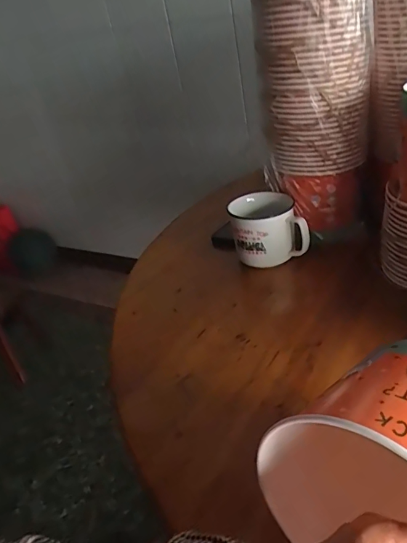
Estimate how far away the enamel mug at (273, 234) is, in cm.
73.1
